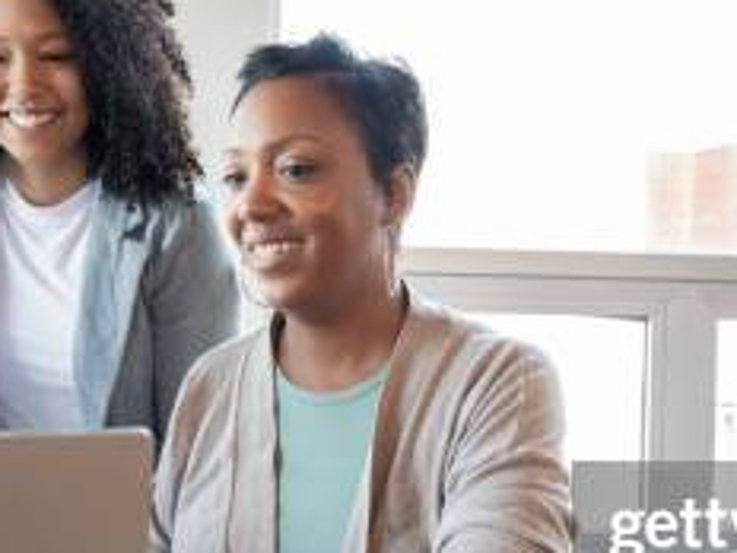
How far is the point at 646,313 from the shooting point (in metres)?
3.28

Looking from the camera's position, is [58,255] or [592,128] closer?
[58,255]

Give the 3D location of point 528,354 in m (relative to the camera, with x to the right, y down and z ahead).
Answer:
(0.19, 0.09, 1.74)

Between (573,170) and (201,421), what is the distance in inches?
64.6

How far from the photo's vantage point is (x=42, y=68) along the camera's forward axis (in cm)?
210

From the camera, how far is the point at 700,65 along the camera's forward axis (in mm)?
3310

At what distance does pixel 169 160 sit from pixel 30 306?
296mm

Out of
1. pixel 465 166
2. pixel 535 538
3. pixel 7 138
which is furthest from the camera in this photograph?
pixel 465 166

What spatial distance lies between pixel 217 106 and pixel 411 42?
0.49 metres

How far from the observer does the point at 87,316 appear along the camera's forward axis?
207cm

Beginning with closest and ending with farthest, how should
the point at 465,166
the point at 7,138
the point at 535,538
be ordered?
the point at 535,538
the point at 7,138
the point at 465,166

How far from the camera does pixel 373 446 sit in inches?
66.8

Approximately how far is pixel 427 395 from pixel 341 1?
161cm

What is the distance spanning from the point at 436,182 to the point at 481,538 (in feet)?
5.58

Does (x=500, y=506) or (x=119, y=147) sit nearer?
(x=500, y=506)

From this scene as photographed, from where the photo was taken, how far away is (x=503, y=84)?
10.5 feet

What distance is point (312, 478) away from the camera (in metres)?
1.72

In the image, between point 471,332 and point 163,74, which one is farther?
point 163,74

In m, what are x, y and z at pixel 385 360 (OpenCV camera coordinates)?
(0.02, 0.10, 1.78)

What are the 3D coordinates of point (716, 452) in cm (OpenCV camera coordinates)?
(81, 41, 334)

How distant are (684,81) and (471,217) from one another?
59 cm

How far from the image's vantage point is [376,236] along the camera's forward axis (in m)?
1.80

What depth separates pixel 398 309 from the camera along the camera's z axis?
183cm
